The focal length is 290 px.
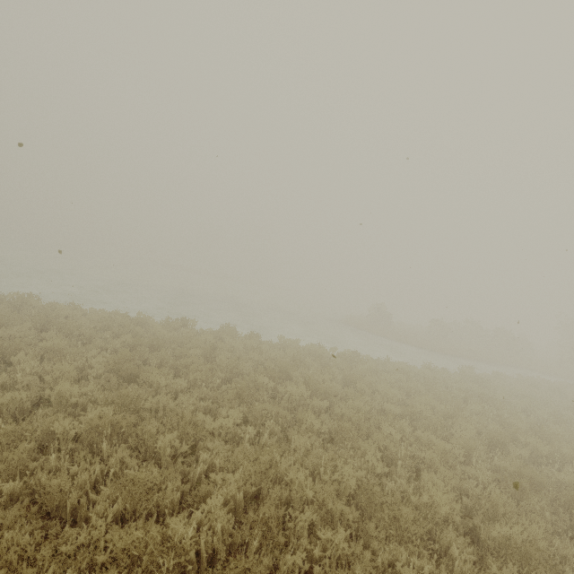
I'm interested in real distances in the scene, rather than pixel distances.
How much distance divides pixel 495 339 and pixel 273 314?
2307 cm

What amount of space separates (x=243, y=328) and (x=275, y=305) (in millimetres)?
16406

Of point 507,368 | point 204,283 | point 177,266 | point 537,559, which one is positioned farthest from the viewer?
point 177,266

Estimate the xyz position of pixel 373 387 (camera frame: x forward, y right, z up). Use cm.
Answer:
(1033, 311, -363)

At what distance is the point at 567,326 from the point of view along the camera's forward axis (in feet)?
113

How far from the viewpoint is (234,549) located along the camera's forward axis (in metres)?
3.65

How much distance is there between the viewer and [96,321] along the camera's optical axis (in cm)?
1099

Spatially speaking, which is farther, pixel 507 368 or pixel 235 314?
pixel 507 368

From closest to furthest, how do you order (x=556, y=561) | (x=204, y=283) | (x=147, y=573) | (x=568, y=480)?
(x=147, y=573) → (x=556, y=561) → (x=568, y=480) → (x=204, y=283)

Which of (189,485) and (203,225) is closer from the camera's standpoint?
(189,485)

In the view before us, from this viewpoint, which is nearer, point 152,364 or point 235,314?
point 152,364

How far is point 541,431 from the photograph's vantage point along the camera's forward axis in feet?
28.9

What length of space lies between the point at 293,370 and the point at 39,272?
2354 cm

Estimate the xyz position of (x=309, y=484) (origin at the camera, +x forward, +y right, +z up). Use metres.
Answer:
(4.48, 0.36, -3.09)

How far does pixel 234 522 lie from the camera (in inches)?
162

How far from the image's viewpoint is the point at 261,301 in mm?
34812

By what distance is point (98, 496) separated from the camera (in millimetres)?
3834

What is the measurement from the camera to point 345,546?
3613 millimetres

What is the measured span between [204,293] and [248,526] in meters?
27.8

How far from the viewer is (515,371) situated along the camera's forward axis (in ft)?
75.2

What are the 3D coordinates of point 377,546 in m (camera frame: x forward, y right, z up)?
(3.96, 1.25, -3.59)
